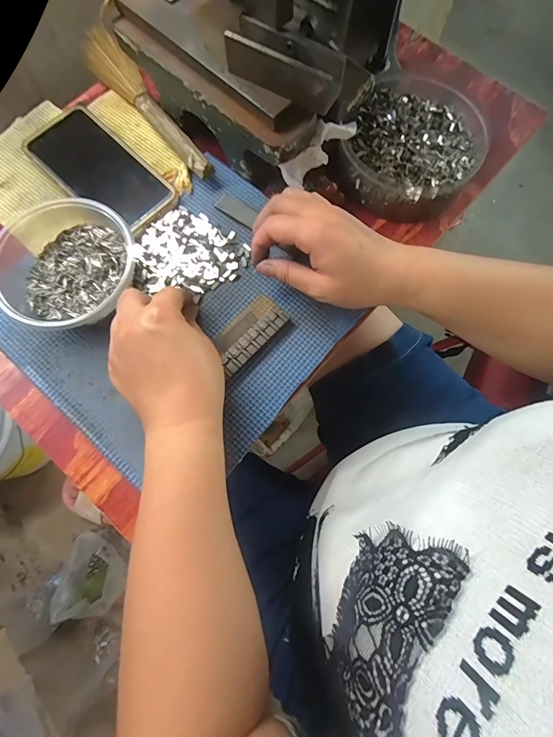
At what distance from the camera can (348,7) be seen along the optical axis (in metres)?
0.318

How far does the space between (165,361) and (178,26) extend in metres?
0.299

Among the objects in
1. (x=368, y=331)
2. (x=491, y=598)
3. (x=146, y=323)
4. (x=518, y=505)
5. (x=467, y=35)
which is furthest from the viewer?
(x=467, y=35)

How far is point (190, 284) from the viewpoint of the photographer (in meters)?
0.335

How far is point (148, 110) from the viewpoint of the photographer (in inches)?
14.63

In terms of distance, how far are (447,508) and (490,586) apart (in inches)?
1.78

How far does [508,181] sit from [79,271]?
4.933 feet

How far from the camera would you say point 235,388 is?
1.031 ft

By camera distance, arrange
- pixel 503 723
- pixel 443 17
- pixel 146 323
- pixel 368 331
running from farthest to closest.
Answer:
pixel 443 17
pixel 368 331
pixel 146 323
pixel 503 723

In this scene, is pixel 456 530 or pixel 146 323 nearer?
pixel 456 530

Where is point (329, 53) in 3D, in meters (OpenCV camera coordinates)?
(0.039, -0.234, 0.272)

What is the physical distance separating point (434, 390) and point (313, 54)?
1.155 feet

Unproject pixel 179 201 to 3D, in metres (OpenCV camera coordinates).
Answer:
(-0.096, -0.165, 0.361)

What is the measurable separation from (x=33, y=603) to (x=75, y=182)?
90.7 cm

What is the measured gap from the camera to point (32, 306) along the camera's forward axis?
309 mm

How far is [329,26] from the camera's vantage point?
32.9 centimetres

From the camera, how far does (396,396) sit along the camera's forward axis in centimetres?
44.4

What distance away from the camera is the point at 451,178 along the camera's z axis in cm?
33.8

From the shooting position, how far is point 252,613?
0.248 metres

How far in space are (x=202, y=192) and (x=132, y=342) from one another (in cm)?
19.9

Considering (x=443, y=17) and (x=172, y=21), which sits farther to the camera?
(x=443, y=17)

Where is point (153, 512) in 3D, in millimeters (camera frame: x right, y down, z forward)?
(-75, 88, 224)
